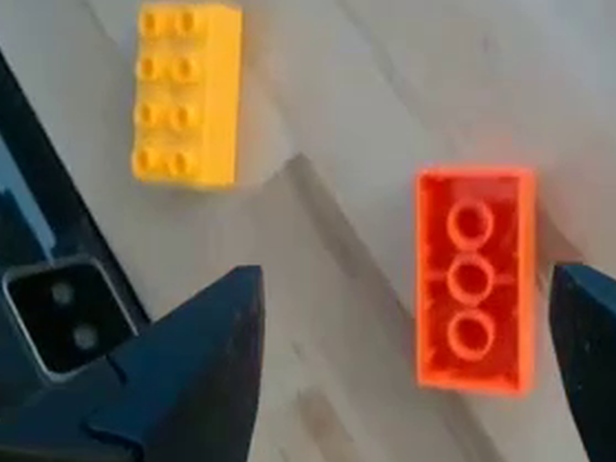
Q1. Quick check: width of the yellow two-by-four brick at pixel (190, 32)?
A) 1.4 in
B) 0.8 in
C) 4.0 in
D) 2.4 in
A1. A

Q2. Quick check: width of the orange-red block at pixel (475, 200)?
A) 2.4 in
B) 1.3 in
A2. B

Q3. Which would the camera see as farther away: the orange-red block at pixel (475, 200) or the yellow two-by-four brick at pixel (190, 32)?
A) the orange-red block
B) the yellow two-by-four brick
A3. B

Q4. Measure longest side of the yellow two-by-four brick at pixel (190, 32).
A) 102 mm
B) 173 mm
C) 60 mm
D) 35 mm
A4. C

